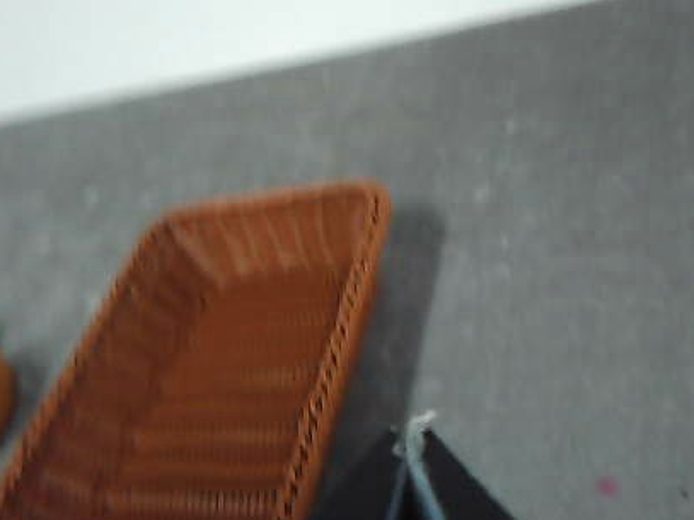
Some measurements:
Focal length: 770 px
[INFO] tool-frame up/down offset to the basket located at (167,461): Down by 8 in
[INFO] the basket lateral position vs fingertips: Left by 6 in
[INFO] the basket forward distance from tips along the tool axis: 12 in
